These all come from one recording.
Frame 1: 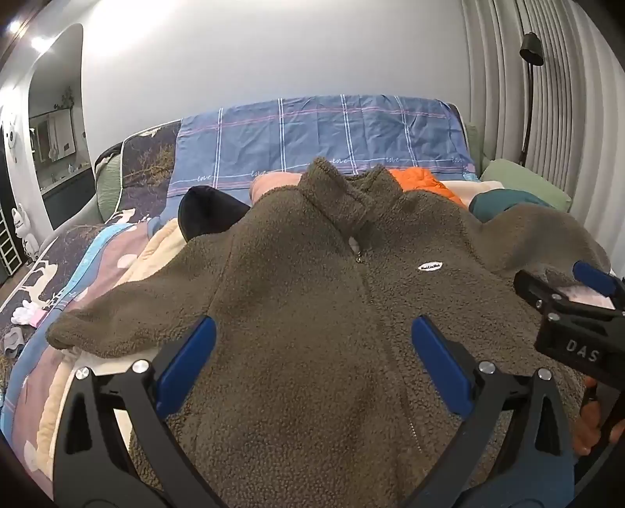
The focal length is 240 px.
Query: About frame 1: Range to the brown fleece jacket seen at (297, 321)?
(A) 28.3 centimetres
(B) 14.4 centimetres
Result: (A) 28.3 centimetres
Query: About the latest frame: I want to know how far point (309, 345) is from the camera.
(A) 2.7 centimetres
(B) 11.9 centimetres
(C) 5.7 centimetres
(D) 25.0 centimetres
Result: (D) 25.0 centimetres
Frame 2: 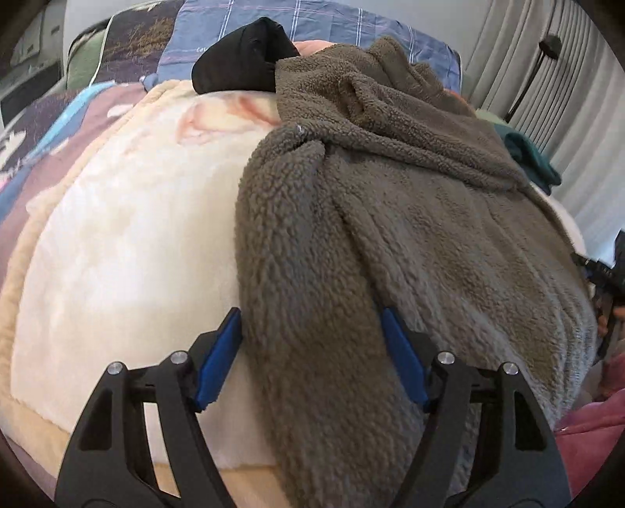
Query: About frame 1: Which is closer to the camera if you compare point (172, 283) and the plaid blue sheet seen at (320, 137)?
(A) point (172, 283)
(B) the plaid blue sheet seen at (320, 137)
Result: (A) point (172, 283)
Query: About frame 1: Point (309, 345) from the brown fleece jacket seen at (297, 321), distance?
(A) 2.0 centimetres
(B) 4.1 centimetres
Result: (B) 4.1 centimetres
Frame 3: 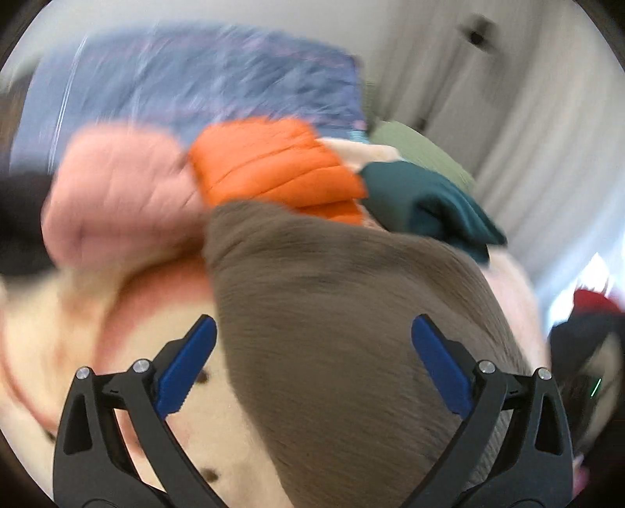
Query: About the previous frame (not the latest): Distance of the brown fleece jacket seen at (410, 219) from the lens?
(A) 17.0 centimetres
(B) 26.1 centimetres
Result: (A) 17.0 centimetres
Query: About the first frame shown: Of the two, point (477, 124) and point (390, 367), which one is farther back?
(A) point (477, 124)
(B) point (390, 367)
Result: (A) point (477, 124)
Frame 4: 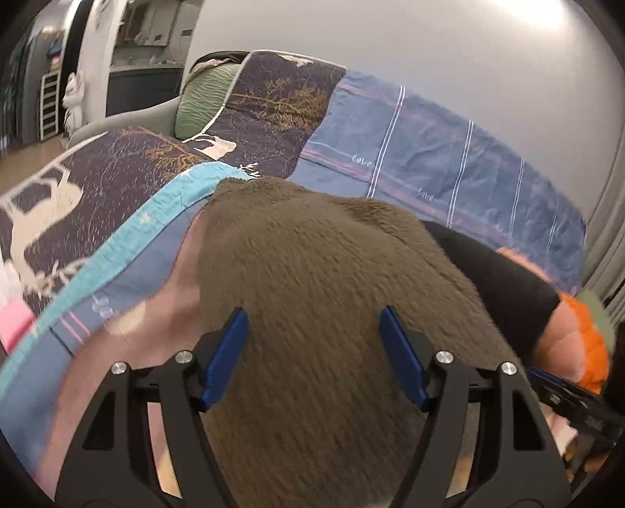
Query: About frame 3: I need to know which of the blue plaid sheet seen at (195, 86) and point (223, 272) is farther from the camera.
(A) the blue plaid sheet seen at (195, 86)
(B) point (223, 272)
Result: (A) the blue plaid sheet seen at (195, 86)
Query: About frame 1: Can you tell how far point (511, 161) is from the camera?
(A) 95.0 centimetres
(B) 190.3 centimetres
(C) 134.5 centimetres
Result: (A) 95.0 centimetres
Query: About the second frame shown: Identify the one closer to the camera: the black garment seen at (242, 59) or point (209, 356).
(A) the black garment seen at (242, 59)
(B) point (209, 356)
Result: (B) point (209, 356)
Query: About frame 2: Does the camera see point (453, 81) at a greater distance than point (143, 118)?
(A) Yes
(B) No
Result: (A) Yes
